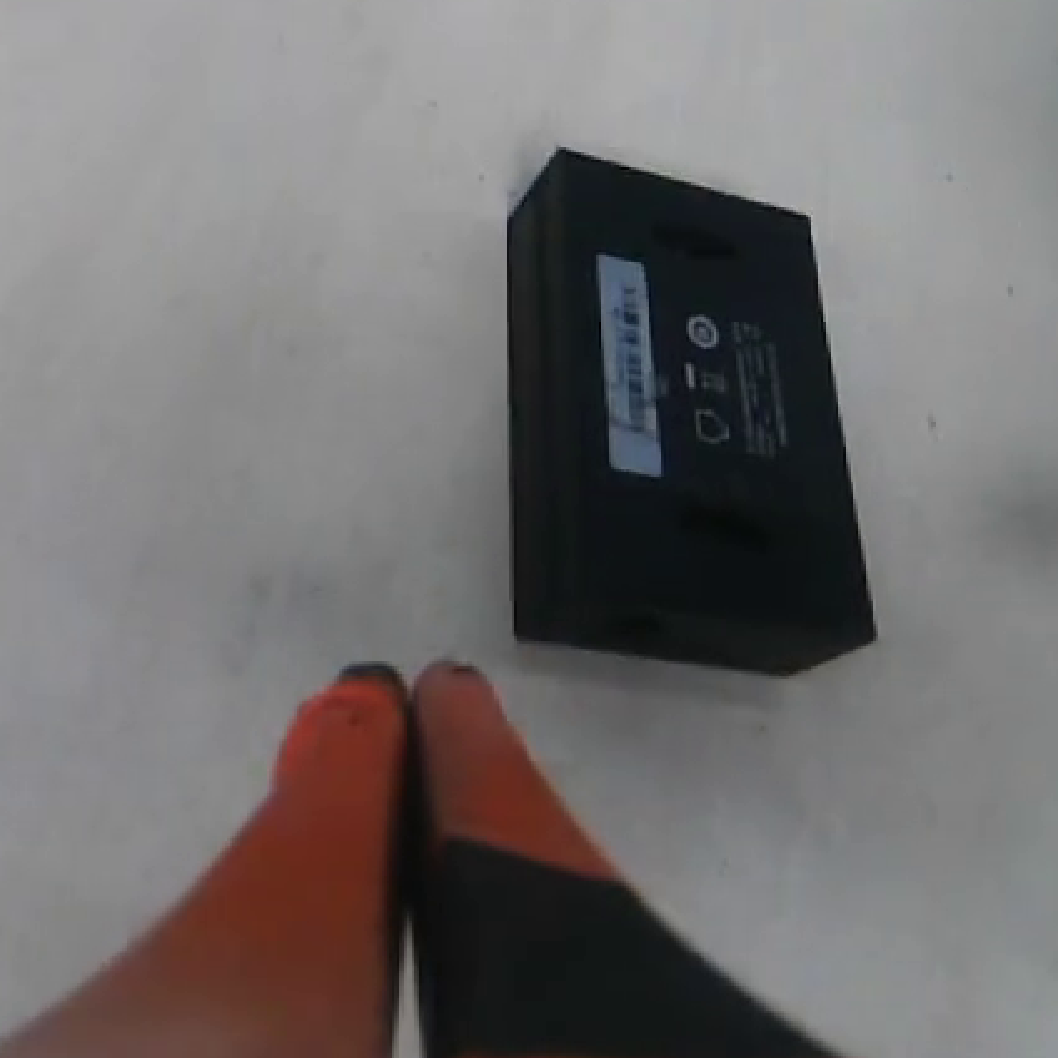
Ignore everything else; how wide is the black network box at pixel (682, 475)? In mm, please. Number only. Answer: 55
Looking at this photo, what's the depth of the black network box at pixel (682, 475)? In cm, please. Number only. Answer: 19.2
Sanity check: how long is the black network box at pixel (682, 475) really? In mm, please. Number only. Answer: 85
